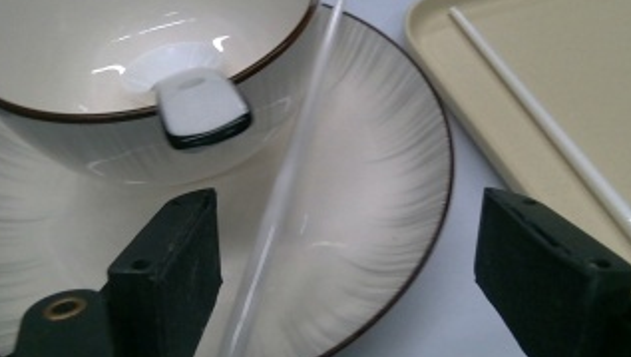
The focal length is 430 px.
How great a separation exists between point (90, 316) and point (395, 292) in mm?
83

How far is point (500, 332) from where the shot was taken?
0.144 m

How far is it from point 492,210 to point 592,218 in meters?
0.101

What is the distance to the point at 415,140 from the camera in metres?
0.168

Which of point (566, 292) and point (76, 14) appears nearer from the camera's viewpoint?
point (566, 292)

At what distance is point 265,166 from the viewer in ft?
0.584

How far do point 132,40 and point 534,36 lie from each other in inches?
7.72

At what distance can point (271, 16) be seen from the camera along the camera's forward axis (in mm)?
170

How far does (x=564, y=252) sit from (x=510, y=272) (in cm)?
1.5

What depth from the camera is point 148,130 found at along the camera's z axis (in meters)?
0.109

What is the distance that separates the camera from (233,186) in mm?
173

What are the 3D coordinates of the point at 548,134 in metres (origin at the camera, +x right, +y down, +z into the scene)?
(0.100, -0.019, 0.189)

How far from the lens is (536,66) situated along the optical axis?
215mm

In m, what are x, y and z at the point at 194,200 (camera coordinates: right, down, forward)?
(-0.025, 0.005, 0.090)

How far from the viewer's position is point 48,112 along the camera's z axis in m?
0.106

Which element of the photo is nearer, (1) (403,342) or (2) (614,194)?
(1) (403,342)

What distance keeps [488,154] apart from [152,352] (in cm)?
15.4

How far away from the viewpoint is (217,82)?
94mm

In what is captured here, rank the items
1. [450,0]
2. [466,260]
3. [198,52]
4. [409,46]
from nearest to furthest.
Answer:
[466,260], [198,52], [409,46], [450,0]

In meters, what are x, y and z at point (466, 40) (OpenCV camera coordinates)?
(0.078, -0.071, 0.227)

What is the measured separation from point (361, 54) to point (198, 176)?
3.81 inches

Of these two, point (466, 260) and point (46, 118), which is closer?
point (46, 118)

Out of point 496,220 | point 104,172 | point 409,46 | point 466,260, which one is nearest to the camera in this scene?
point 496,220
